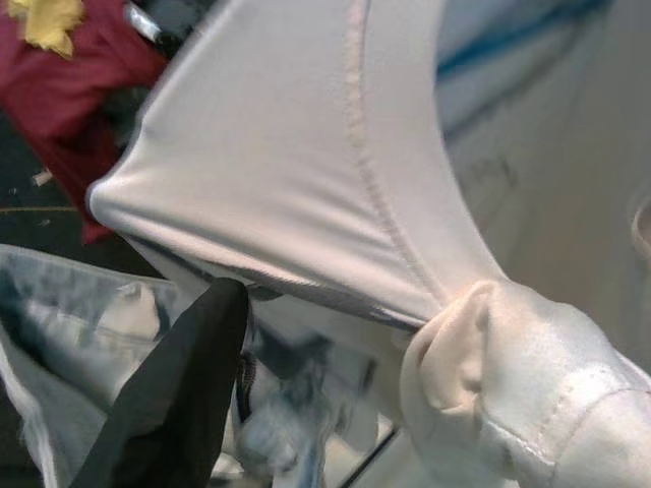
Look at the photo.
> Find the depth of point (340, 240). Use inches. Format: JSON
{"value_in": 4.0}
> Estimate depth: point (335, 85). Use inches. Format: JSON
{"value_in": 4.0}
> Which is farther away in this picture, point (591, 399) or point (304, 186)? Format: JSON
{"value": "point (304, 186)"}
